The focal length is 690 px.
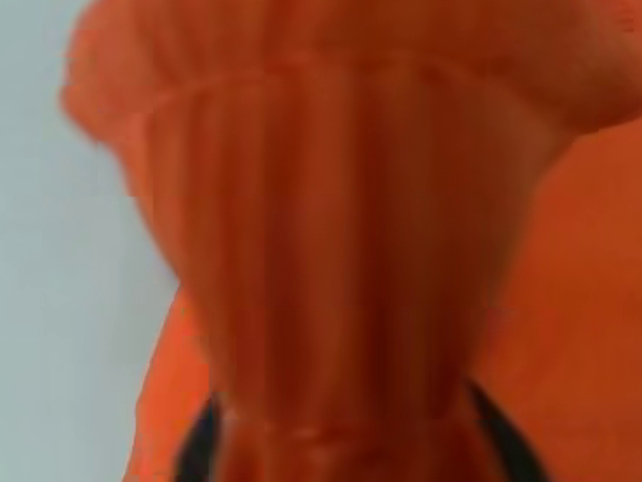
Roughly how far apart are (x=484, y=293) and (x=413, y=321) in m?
0.012

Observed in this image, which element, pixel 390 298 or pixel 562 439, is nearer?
pixel 390 298

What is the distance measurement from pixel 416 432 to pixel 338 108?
0.036 metres

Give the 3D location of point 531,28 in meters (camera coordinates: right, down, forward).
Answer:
(0.023, -0.023, 0.078)

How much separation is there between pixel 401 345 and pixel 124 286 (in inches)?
7.52

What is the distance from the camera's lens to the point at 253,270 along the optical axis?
0.077 meters

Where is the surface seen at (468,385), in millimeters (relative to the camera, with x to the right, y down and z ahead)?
(17, 17, 81)

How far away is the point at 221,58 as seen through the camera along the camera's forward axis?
76 mm

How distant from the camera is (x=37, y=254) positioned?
262 millimetres

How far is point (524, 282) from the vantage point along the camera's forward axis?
186 millimetres

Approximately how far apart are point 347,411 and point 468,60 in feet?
0.138

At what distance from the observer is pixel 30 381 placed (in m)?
0.241

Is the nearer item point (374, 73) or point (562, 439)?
point (374, 73)

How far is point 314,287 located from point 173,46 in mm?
31

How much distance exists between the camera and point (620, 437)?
0.170 m

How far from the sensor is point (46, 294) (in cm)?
25.4

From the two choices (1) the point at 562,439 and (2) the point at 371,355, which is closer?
(2) the point at 371,355

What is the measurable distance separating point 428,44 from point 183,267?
1.51 inches

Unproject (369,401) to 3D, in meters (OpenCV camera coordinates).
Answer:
(0.005, 0.017, 0.073)

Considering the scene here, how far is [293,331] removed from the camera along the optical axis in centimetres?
7.6

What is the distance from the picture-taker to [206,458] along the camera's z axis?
0.254 ft
